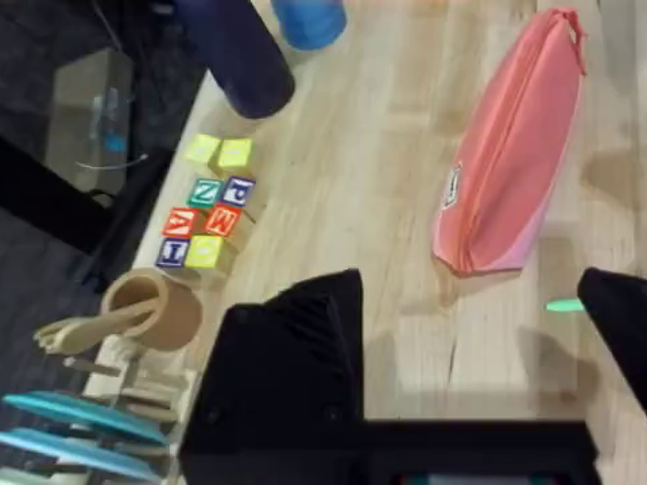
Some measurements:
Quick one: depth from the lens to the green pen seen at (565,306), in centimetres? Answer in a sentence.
The green pen seen at (565,306) has a depth from the camera of 36.0 cm.
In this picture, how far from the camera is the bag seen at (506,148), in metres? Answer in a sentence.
The camera is separated from the bag seen at (506,148) by 0.335 m.
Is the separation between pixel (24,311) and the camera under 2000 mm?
yes
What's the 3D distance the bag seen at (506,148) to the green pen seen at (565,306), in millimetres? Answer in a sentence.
Taking depth into account, the bag seen at (506,148) and the green pen seen at (565,306) are 130 mm apart.
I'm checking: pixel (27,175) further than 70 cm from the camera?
yes
